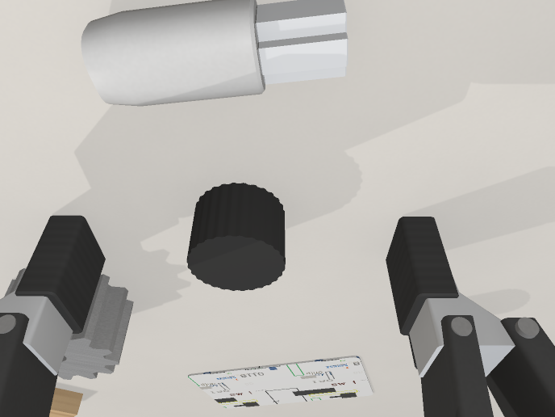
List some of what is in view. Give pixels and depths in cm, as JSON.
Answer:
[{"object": "card", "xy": [286, 382], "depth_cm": 22.2}, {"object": "plug", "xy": [214, 48], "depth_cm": 7.1}, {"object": "cap", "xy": [237, 237], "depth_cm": 10.3}]

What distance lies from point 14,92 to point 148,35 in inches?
1.65

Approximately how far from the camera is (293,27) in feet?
0.236

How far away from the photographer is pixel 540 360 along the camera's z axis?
0.095 meters

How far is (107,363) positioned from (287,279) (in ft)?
0.221

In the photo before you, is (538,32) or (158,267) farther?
(158,267)

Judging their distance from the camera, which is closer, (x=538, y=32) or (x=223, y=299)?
(x=538, y=32)

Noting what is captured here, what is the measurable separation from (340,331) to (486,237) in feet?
0.243

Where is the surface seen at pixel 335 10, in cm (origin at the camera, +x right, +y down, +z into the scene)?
(0.9, -3.2, 7.1)

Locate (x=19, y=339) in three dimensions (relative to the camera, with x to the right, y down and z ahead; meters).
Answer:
(-0.058, 0.030, 0.098)

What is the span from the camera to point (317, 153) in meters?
0.107

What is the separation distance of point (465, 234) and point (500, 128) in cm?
4.0

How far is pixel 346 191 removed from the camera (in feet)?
0.383

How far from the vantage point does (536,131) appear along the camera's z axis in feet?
0.333

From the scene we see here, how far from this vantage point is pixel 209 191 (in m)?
0.116

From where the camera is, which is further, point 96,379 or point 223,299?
point 96,379

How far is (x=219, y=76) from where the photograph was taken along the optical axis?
0.244 ft

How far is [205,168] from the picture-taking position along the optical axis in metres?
0.110
